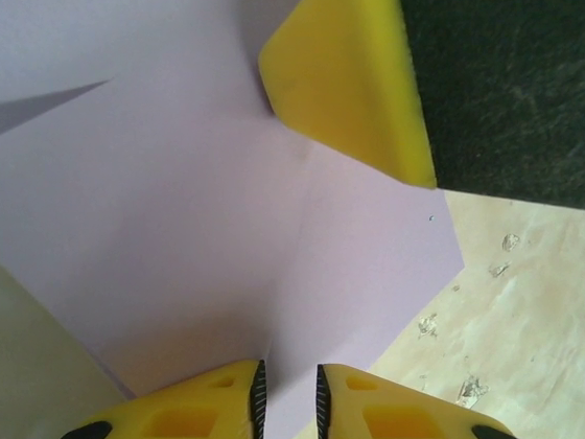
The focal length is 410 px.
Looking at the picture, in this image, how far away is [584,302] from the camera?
18.7 centimetres

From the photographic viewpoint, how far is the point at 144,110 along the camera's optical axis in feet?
0.25

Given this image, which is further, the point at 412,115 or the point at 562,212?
the point at 562,212

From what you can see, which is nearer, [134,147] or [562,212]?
[134,147]

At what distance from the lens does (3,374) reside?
2.70 inches

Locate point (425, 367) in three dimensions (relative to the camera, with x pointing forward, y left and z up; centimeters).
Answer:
(13.0, -4.3, -4.7)

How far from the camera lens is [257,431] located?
0.09 m

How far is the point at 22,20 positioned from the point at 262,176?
49 millimetres

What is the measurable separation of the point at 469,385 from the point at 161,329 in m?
0.12

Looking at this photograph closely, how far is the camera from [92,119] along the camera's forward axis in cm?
7.1

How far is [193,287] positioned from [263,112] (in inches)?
1.57

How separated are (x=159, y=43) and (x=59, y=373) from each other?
0.207 feet

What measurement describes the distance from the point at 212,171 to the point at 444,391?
4.34 inches

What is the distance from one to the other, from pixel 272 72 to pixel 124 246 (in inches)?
1.70

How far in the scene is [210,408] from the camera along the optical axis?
0.07m

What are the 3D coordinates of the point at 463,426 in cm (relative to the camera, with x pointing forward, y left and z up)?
(6.3, -2.7, -3.2)

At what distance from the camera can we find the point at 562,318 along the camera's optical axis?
0.18 meters

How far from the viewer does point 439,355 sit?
0.13 meters

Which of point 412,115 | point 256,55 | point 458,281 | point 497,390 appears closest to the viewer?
point 412,115

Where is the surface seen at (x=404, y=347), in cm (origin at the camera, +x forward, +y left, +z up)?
(12.4, -3.4, -3.9)

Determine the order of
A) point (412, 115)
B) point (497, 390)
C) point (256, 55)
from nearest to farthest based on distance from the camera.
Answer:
point (412, 115)
point (256, 55)
point (497, 390)

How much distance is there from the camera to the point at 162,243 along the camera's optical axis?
8.0 centimetres

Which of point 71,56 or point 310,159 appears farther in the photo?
point 310,159
